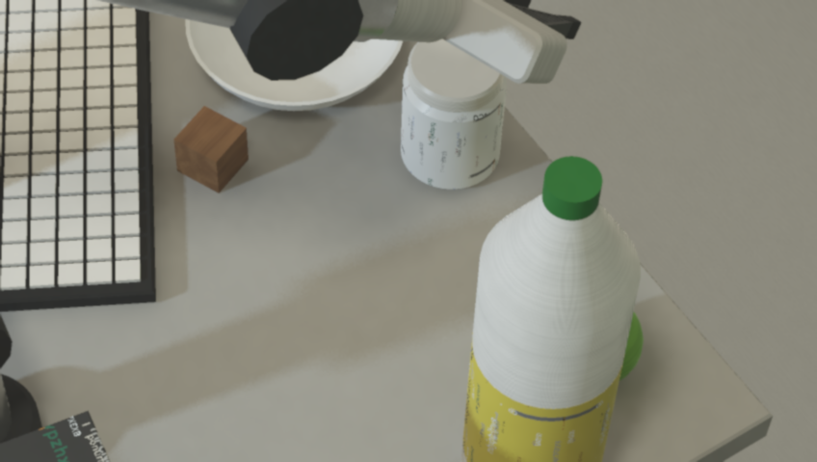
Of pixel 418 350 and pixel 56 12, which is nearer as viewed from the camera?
pixel 418 350

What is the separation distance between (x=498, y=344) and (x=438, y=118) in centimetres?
28.2

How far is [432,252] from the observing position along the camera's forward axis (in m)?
1.383

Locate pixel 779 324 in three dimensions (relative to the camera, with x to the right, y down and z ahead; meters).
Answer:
(0.431, 0.109, 2.335)

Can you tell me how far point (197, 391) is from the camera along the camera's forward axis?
4.310 ft

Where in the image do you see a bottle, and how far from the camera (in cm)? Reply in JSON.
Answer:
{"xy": [550, 325], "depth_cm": 106.8}

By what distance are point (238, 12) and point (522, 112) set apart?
62.18 inches

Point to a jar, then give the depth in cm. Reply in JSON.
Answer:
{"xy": [451, 116], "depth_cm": 134.8}

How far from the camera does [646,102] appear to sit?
2527mm

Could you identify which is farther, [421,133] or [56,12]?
[56,12]

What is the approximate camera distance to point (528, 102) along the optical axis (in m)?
2.522

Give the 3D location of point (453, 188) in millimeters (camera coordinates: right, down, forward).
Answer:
(31, -30, 1408)

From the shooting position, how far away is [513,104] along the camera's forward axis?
8.266 ft

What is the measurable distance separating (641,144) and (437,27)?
144.4 cm

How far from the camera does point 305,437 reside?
129.5 centimetres

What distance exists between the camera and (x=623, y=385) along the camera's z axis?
132.5 centimetres

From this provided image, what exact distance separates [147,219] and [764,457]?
41.79 inches

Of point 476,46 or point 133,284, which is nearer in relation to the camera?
point 476,46

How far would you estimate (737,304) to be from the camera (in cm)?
235.0
